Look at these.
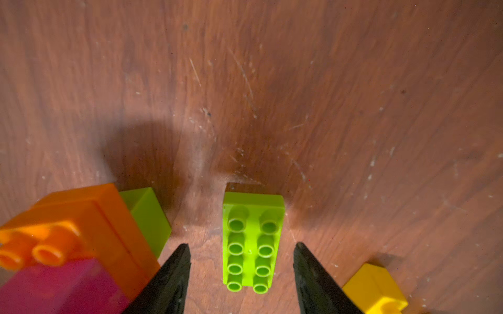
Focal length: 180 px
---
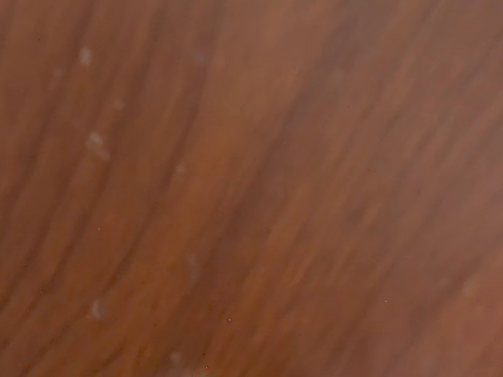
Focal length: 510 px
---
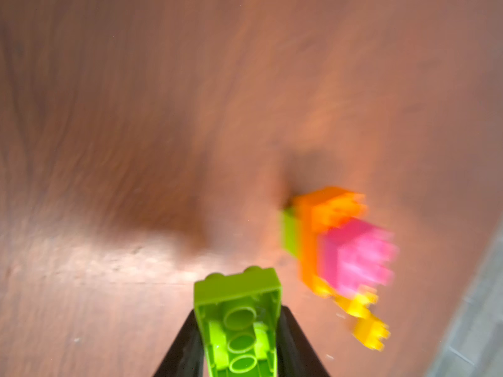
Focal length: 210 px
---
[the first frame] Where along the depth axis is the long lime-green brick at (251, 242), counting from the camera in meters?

0.096

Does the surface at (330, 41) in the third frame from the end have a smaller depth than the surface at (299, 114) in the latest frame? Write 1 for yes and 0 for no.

1

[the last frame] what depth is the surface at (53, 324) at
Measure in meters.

0.109

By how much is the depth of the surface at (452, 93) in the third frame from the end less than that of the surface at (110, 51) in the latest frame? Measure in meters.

0.027

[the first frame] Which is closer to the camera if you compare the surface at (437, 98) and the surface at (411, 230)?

surface at (437, 98)

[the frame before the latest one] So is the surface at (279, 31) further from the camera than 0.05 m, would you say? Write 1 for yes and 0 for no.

1

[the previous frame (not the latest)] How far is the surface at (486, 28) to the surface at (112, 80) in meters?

0.048

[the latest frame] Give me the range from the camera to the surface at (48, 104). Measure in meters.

0.091

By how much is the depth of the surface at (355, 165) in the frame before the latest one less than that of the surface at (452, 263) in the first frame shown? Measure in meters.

0.034

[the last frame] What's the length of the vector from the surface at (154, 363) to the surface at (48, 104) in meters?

0.163

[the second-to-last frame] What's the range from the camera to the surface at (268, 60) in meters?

0.069

